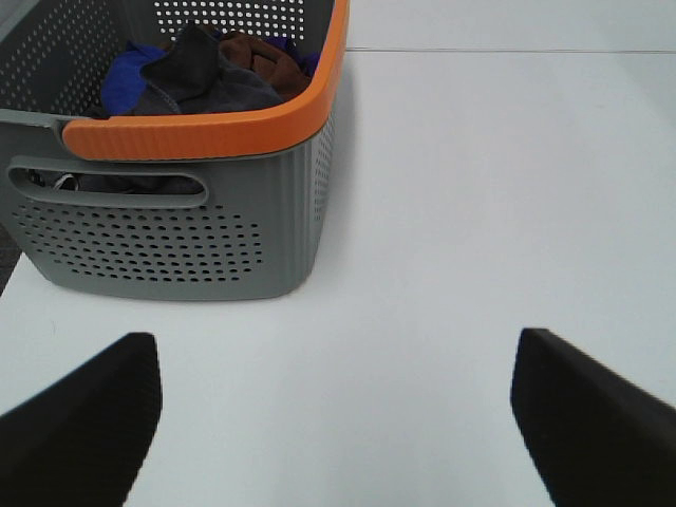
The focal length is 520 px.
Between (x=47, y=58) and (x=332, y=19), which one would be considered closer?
(x=332, y=19)

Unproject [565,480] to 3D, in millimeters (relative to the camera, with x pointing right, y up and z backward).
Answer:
(43, -47, -99)

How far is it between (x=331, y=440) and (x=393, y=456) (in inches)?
1.70

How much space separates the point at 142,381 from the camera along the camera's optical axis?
0.108m

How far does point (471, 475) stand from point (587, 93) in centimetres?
50.1

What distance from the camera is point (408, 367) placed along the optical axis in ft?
1.304

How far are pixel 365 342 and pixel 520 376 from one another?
299 mm

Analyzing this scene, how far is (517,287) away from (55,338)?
37.7 centimetres

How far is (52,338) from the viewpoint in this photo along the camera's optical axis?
1.341 feet

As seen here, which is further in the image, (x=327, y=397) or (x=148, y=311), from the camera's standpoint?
(x=148, y=311)

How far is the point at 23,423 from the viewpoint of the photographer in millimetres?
79

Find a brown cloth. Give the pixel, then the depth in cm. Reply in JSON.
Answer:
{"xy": [265, 57], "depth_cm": 56.6}

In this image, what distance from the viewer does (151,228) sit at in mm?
353

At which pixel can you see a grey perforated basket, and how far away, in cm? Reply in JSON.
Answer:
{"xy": [181, 232], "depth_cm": 35.6}

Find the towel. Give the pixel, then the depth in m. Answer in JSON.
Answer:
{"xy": [201, 72], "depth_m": 0.464}

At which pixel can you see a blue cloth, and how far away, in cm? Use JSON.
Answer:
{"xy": [127, 79], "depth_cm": 51.8}

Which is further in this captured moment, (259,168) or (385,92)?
(385,92)

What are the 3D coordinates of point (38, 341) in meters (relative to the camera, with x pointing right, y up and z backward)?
(-0.230, -0.086, -0.407)

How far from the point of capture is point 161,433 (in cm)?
36.1

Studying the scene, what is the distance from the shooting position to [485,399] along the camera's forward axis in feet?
1.250

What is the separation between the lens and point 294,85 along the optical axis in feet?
1.619
